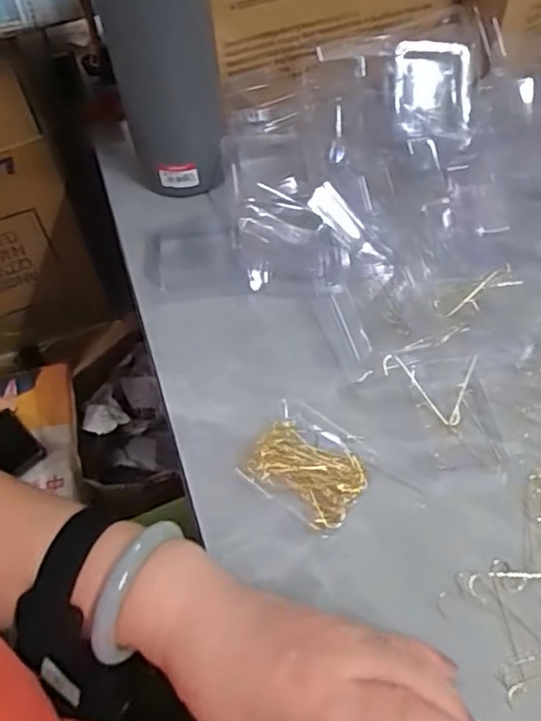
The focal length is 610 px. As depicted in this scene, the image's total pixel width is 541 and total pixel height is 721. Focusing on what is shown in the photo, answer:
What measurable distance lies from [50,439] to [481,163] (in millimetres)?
548

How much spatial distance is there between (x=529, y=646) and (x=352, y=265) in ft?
0.858

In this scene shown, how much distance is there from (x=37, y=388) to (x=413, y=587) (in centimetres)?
54.7

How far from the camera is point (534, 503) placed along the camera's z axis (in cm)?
38.6

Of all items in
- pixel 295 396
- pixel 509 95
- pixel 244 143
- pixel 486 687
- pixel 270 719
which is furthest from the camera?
pixel 244 143

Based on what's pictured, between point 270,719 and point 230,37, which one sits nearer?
point 270,719

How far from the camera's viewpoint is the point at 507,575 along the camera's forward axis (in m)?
0.365

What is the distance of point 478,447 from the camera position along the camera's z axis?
1.337 ft

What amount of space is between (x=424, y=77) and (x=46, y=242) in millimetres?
475

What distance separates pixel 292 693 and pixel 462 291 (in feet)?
0.940

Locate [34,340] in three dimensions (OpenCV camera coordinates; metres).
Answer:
(-0.322, -0.034, 0.887)

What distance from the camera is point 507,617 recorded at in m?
0.356

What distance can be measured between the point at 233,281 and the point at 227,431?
0.122 m

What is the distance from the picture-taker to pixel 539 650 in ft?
1.141

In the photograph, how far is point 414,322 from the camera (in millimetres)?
452

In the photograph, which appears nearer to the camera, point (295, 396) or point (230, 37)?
point (295, 396)

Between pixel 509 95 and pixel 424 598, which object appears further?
pixel 509 95

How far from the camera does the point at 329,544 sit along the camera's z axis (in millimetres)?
385

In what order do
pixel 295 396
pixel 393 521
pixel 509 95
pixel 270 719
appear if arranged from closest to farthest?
1. pixel 270 719
2. pixel 393 521
3. pixel 295 396
4. pixel 509 95

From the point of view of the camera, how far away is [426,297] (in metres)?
0.460

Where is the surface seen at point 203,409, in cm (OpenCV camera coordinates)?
(-4.4, 3.0, 43.8)

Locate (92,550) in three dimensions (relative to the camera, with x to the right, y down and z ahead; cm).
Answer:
(-9.1, 9.5, 35.4)

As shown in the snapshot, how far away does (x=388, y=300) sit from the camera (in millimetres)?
457
